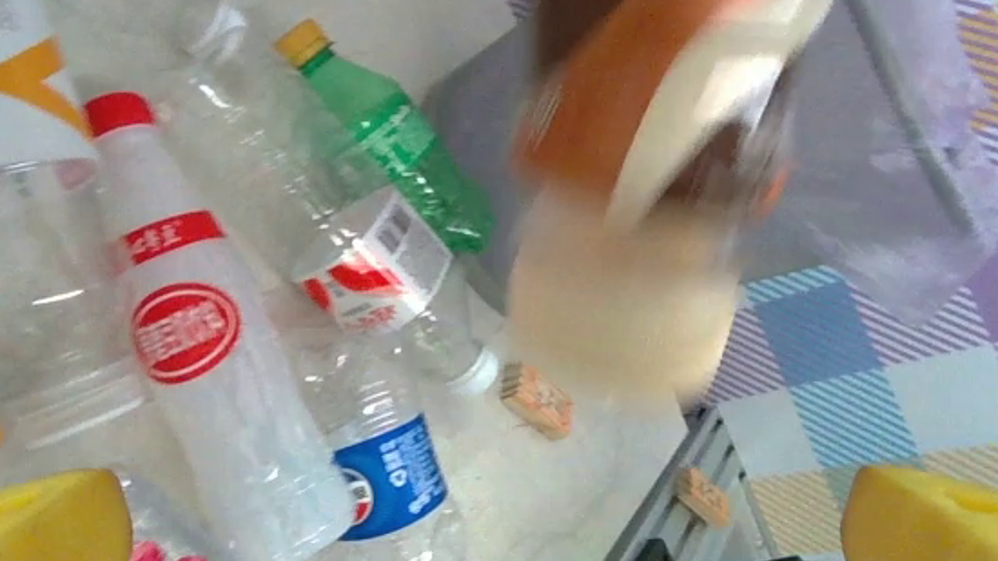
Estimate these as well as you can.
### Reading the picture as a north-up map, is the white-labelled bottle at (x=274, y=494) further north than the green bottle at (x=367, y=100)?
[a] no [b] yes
[a] no

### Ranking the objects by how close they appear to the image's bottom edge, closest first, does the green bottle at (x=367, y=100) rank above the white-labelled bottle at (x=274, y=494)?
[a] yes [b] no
[b] no

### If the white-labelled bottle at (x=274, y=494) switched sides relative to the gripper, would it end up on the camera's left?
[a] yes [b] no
[b] no

